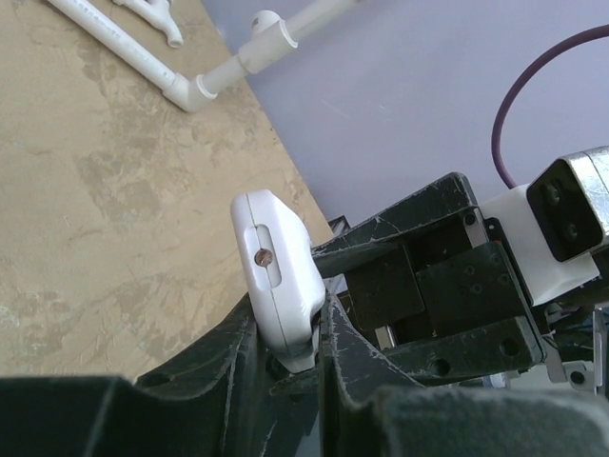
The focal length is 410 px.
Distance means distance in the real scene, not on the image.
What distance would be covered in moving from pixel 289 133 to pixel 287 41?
1.111 ft

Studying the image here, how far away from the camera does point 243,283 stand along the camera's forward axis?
1.713 feet

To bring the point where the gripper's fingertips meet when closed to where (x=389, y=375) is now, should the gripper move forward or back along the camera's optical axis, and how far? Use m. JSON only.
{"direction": "back", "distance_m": 0.071}

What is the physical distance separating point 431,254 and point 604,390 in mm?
588

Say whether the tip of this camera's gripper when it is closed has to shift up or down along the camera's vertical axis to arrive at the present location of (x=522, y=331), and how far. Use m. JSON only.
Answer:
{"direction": "down", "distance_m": 0.019}

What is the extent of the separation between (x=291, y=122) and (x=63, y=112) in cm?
43.9

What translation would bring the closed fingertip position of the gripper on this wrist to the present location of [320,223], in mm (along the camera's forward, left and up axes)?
(604, -33, 35)

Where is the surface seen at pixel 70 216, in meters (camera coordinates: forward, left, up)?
(0.365, 0.206, 0.011)

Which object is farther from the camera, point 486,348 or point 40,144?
point 40,144

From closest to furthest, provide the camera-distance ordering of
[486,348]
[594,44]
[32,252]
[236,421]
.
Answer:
[236,421] < [486,348] < [32,252] < [594,44]

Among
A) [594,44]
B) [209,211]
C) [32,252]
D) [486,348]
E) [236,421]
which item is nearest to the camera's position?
[236,421]

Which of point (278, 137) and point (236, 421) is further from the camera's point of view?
point (278, 137)

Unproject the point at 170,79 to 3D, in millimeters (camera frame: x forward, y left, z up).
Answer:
(498, 161, 180)

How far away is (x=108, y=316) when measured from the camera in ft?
1.185

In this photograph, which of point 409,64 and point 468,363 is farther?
point 409,64

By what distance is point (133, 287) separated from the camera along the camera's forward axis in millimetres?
392

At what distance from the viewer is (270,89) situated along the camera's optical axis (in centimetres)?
75.6

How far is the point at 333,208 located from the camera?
829 millimetres

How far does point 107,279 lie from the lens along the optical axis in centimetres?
37.3

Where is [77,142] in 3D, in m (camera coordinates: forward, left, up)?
(0.396, 0.217, 0.082)

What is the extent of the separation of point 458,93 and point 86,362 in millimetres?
638

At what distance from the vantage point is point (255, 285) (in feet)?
0.394

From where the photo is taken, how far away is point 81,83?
0.423 meters

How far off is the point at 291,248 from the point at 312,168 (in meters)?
0.691

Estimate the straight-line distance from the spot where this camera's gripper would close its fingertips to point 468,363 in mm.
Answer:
88

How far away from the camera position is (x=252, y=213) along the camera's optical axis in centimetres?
12.4

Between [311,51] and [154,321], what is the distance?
523 millimetres
